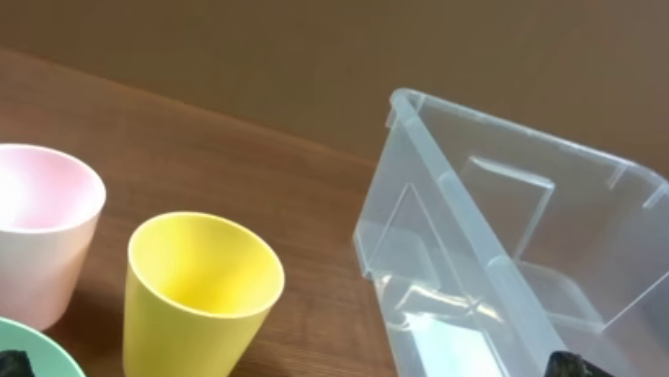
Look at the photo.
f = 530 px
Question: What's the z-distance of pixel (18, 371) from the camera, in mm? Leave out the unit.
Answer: 87

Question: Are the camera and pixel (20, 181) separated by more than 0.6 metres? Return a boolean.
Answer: false

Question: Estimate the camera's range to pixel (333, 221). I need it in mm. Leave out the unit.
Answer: 499

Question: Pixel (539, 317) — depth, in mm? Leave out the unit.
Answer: 222

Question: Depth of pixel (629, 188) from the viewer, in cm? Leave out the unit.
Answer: 51.5

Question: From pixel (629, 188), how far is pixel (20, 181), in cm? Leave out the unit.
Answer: 50.5

